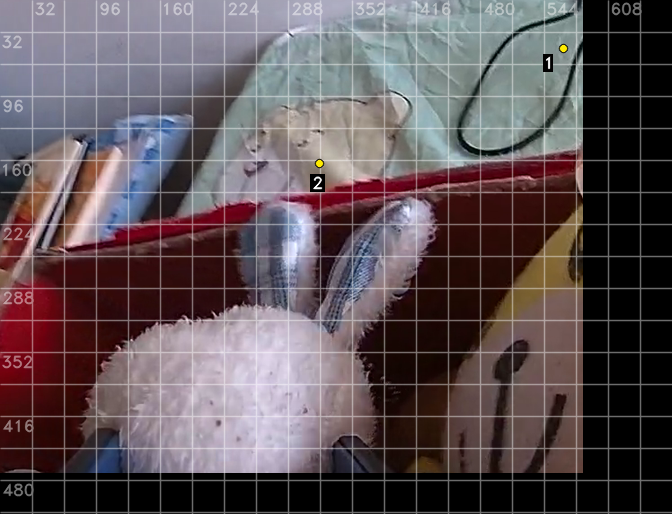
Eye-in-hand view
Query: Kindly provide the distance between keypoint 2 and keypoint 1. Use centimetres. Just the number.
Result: 19.1
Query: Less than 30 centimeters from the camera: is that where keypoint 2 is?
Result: no
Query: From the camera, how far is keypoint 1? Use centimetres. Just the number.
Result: 42.2
